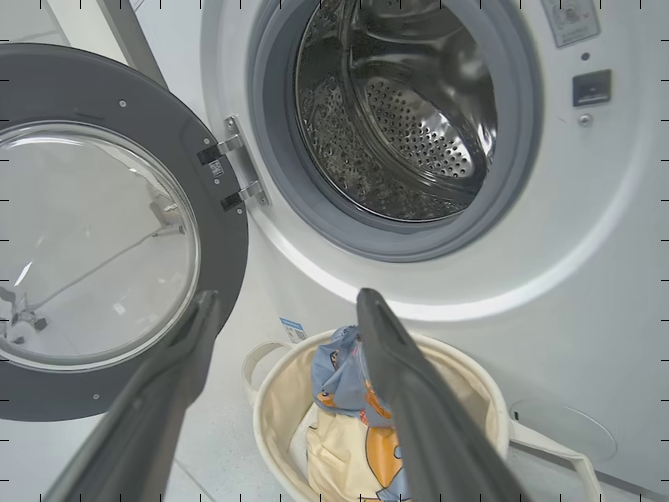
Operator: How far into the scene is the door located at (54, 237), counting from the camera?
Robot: 35.2 cm.
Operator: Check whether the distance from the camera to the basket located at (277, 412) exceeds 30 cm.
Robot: Yes.
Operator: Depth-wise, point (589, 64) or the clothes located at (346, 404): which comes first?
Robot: Point (589, 64).
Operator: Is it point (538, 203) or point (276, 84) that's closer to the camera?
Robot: Point (538, 203).
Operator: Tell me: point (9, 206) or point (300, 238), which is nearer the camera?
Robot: Point (9, 206).
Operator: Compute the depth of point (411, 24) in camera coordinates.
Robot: 60.0 cm.
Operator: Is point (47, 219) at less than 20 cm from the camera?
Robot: No.
